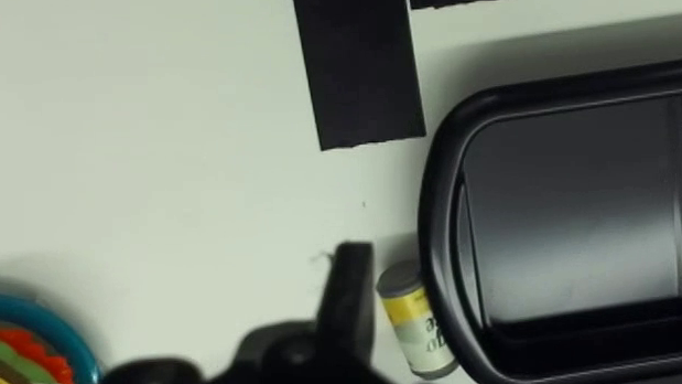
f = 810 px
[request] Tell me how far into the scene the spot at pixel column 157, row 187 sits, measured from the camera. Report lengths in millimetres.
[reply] About 393 mm from the camera.
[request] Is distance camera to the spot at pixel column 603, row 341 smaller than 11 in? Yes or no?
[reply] no
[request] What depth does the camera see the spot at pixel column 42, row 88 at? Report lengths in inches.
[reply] The depth is 15.0 in.
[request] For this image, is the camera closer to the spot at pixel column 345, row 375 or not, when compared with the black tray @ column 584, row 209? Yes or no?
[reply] yes
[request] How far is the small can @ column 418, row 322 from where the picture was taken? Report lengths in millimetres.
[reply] Maybe 377 mm.
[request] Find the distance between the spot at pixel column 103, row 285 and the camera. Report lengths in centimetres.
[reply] I'd estimate 41.0 cm.
